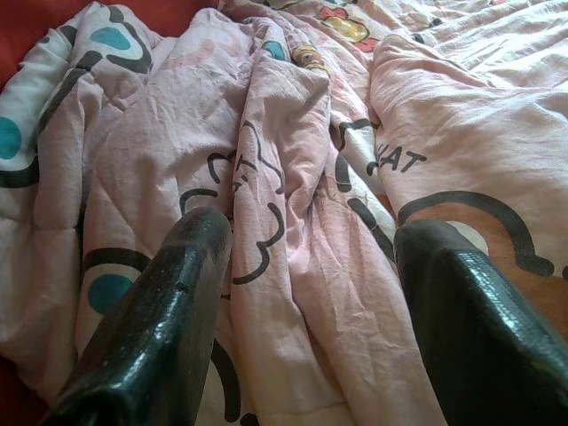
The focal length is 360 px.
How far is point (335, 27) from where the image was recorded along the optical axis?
52.8 cm

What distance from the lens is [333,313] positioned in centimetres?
22.2

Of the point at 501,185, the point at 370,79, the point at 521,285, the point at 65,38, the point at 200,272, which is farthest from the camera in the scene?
the point at 370,79

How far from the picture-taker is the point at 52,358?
0.749 ft

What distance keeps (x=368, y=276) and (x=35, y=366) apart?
224 millimetres

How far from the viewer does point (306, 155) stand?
0.957ft

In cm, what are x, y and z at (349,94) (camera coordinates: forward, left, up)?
(37.0, -6.8, 12.3)

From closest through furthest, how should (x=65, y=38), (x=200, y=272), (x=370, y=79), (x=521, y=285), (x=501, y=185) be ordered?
1. (x=200, y=272)
2. (x=521, y=285)
3. (x=501, y=185)
4. (x=65, y=38)
5. (x=370, y=79)

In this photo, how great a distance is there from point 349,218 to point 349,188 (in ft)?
0.101

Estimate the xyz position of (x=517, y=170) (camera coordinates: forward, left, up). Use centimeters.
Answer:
(22.9, -15.2, 2.7)

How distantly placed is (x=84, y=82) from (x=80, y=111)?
0.022 metres

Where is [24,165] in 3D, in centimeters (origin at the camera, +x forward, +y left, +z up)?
(21.4, 15.6, 2.9)

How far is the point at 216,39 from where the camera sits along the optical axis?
1.035 ft

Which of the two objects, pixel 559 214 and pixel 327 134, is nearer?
pixel 559 214

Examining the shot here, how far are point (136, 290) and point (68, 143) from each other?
19.3cm

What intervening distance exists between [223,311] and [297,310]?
0.157 ft

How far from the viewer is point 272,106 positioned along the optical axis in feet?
0.928

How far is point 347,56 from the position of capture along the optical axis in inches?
16.80

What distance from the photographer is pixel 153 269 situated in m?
0.069

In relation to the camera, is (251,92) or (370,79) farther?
(370,79)

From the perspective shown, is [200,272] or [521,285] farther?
[521,285]

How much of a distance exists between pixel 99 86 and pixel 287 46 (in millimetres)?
221

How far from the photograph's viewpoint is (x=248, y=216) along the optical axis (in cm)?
23.6
